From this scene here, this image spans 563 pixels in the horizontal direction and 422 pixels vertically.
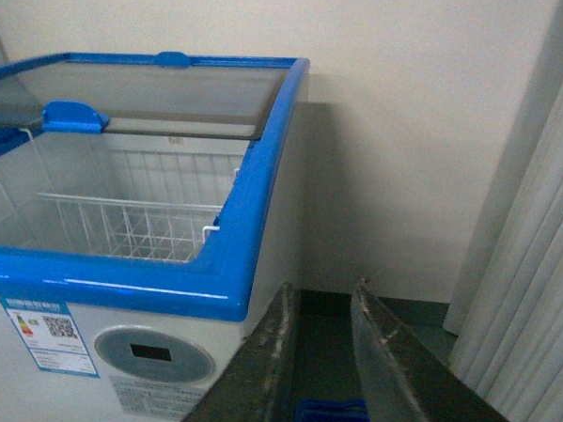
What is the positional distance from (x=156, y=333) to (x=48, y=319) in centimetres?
10.0

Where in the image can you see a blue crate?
(331, 420)

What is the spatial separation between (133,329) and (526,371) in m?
0.664

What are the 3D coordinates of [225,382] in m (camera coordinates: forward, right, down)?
(0.065, -0.010, 0.030)

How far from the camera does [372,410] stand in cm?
8.5

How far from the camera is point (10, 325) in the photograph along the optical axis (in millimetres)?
341

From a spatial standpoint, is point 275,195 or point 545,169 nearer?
point 275,195

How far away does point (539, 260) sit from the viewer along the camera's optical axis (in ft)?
2.081

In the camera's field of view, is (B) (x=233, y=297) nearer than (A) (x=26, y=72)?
Yes

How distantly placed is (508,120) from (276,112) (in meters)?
0.576

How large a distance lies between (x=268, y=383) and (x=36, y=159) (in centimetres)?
75.4

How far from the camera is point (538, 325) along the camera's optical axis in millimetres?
608

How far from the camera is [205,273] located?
0.960 feet

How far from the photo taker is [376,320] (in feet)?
0.266

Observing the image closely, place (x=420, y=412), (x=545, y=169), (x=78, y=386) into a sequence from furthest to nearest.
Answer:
1. (x=545, y=169)
2. (x=78, y=386)
3. (x=420, y=412)

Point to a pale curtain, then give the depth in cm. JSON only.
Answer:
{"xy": [543, 263], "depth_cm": 59.4}

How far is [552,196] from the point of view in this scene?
0.586 m

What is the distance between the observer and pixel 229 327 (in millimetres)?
296

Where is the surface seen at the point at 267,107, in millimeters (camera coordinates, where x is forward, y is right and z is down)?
(547, -20, -151)
